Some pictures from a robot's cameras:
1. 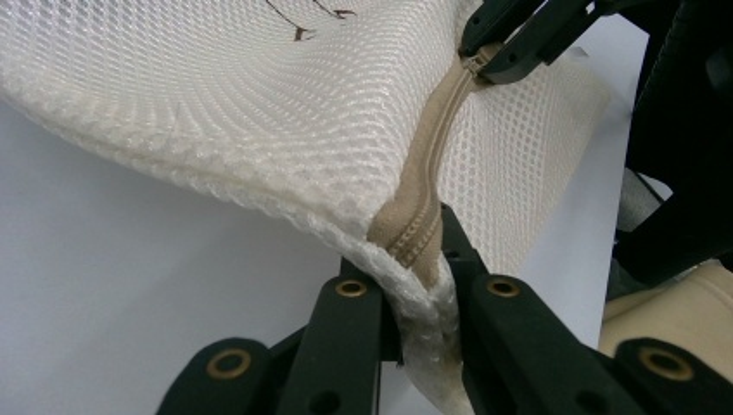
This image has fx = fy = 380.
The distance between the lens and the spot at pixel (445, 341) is 7.5 centimeters.
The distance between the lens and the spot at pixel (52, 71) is 10.1 centimeters.
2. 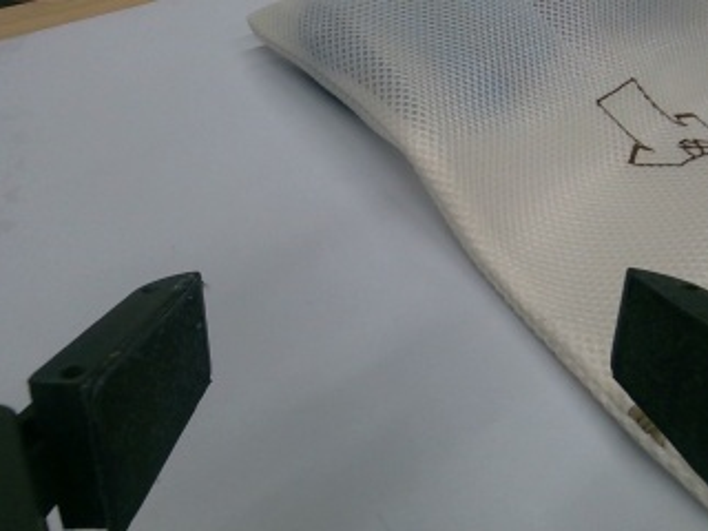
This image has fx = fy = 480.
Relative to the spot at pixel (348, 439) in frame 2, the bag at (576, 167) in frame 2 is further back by 7.4 centimeters.
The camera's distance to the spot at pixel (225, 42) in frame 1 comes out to 16.0 centimeters.
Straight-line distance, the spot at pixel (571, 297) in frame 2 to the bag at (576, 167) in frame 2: 7.9 centimeters.
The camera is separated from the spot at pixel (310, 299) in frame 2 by 19.7 centimeters.
